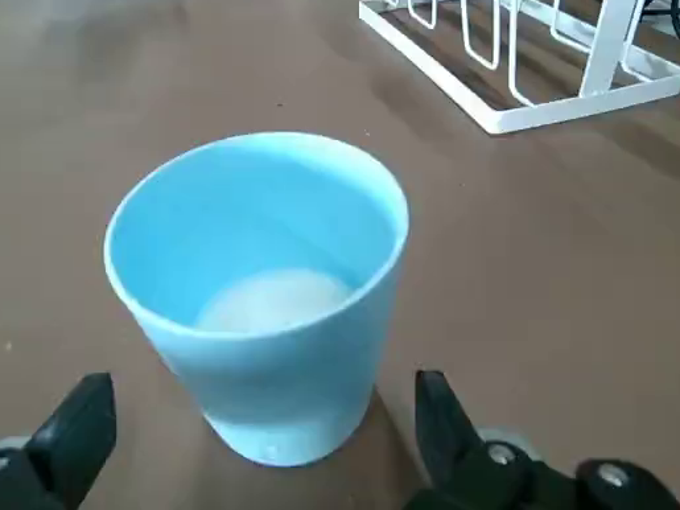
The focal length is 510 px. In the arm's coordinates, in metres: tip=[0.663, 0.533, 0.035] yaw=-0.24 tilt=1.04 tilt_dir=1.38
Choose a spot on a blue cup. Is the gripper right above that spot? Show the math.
Blue cup: pixel (268, 311)
Going straight down, the gripper lands at: (280, 422)
Error right in the picture ≈ 0.000 m
Error up in the picture ≈ 0.021 m
Picture right, in the arm's axes = (cos(yaw), sin(yaw)) = (cos(-0.24), sin(-0.24)) = (0.971, -0.238)
Picture up, in the arm's axes = (-sin(yaw), cos(yaw)) = (0.238, 0.971)
Move = error right × picture right + error up × picture up = 0.000 × (0.971, -0.238) + 0.021 × (0.238, 0.971) = (0.005, 0.020) m
Target = tip + move = (0.663, 0.533) + (0.005, 0.020) = (0.668, 0.553) m
Length of the move = √(0.005² + 0.020²) = 0.021 m
Lined up (within 0.02 m)? 0.021 ≥ 0.02, so no
